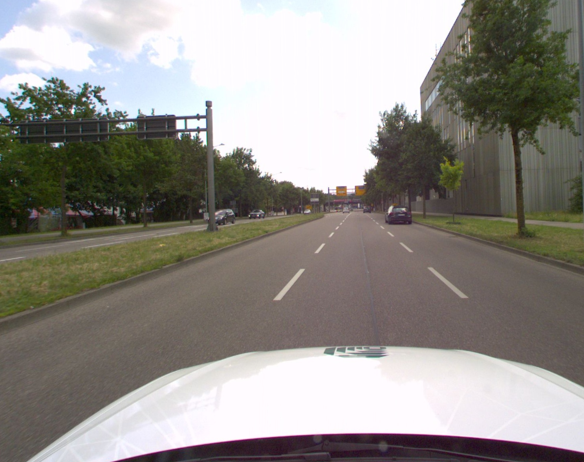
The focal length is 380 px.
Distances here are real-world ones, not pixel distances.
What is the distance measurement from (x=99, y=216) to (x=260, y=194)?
33329mm

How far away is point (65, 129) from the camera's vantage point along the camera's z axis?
23.0 m

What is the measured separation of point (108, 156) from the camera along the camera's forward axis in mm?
31314

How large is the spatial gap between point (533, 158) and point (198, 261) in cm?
3169

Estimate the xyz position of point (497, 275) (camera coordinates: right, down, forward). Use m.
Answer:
(4.30, 0.92, 7.46)

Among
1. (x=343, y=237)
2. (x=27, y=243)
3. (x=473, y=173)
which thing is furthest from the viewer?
(x=473, y=173)

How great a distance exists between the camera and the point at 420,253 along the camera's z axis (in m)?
11.2

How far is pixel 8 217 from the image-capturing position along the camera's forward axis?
130 feet

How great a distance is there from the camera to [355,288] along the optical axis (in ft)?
22.9

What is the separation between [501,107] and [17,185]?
4373cm

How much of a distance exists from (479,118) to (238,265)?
1151cm

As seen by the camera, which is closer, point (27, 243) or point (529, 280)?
point (529, 280)

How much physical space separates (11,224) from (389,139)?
1454 inches

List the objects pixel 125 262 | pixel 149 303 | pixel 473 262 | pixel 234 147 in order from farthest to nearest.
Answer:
pixel 234 147, pixel 125 262, pixel 473 262, pixel 149 303

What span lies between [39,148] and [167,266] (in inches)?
890

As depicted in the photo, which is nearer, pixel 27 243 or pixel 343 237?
pixel 343 237

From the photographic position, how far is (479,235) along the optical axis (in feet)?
48.0

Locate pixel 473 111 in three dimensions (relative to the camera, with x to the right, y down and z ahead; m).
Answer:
(7.53, -4.86, 14.49)

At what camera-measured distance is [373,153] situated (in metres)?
41.7

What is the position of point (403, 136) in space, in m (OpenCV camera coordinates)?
(12.27, -10.08, 39.37)

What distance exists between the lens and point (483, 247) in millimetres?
12059

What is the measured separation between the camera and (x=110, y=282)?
24.9ft

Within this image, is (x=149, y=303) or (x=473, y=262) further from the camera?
(x=473, y=262)
